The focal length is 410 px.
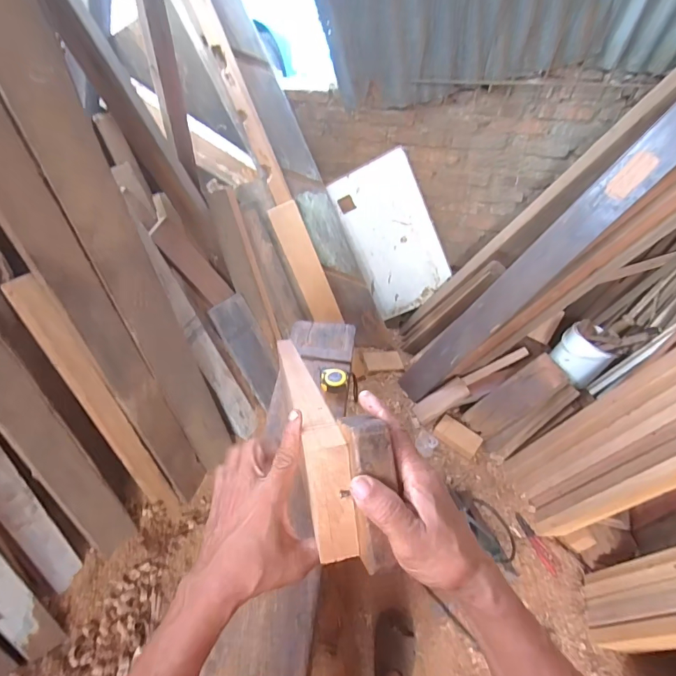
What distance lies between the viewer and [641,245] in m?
1.220

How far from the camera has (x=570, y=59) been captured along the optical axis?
1203 mm

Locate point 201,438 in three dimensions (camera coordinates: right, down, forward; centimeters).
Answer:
(-42.3, 31.0, 127.2)

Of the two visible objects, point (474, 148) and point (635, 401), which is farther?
point (474, 148)

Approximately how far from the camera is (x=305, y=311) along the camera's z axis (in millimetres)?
1561

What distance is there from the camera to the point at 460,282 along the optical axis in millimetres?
1687

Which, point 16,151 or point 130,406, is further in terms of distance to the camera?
point 130,406

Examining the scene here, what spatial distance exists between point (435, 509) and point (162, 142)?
1271 millimetres

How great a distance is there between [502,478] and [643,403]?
579 millimetres

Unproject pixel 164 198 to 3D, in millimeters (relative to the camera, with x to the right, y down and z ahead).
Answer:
(-542, -435, 1282)

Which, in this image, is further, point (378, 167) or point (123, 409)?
point (378, 167)

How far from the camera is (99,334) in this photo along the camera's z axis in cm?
100.7

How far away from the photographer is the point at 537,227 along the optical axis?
1.391 meters

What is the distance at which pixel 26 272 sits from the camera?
880 mm

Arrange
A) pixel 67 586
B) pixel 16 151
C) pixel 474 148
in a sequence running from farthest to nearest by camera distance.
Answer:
pixel 474 148 → pixel 67 586 → pixel 16 151

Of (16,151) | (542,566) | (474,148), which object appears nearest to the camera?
(16,151)

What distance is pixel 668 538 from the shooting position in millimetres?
1267

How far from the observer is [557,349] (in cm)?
155.8

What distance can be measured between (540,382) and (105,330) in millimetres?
1366

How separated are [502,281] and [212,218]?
3.243 ft

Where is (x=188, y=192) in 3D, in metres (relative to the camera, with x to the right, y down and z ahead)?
(-0.477, -0.464, 1.308)

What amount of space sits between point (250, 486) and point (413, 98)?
4.515ft

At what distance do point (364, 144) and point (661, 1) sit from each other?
2.956 feet
